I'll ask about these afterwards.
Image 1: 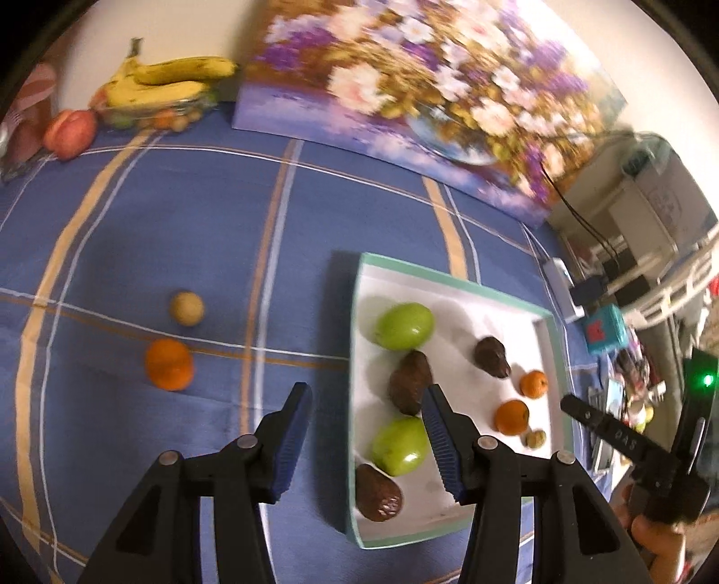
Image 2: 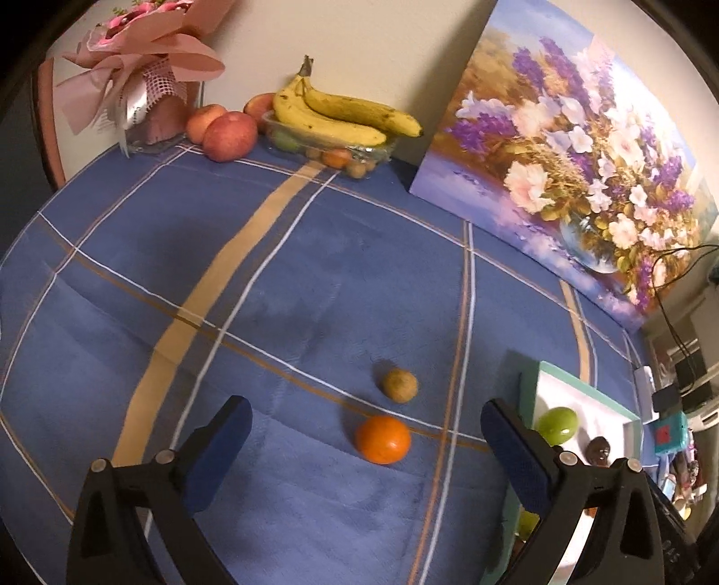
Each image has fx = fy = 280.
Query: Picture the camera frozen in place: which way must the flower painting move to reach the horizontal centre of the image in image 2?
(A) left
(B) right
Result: (A) left
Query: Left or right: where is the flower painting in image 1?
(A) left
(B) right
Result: (B) right
